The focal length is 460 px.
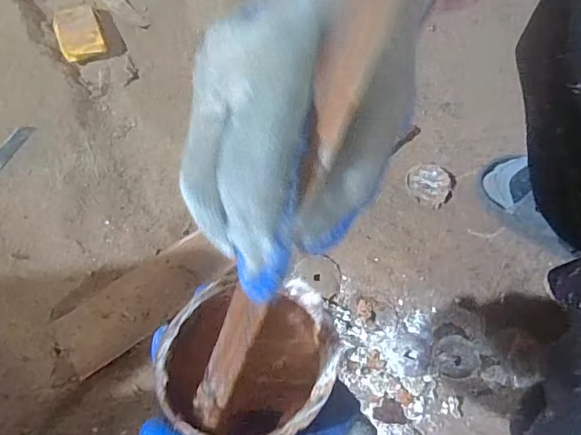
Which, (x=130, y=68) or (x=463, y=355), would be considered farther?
(x=130, y=68)

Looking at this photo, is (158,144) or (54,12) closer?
(158,144)

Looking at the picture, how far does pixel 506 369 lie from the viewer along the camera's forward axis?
50.2 cm

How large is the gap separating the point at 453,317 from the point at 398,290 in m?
0.067

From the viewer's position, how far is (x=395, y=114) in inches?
6.16

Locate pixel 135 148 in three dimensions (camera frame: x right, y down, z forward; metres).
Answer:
(-0.208, -0.092, 0.608)

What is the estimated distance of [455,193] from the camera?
584 millimetres

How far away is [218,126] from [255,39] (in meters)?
0.029

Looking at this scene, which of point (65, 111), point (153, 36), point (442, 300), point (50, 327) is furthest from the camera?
point (153, 36)

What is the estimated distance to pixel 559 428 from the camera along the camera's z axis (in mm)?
181

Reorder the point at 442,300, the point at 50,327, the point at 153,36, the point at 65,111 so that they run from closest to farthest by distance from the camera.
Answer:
the point at 50,327 < the point at 442,300 < the point at 65,111 < the point at 153,36

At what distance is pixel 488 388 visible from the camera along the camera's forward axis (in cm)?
49.5

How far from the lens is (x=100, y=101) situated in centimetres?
62.9

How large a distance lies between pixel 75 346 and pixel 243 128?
43.4cm

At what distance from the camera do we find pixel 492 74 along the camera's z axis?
66.4 centimetres

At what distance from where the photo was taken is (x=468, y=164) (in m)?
0.604

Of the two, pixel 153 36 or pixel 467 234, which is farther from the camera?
pixel 153 36

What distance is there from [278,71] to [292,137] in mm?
20

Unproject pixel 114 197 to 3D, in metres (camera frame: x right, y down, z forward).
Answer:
(-0.221, -0.026, 0.571)

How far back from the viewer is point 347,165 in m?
0.150

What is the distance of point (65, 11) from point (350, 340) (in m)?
0.617

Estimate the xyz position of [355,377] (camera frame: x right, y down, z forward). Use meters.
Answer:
(0.071, 0.174, 0.502)

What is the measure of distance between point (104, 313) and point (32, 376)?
0.089 m
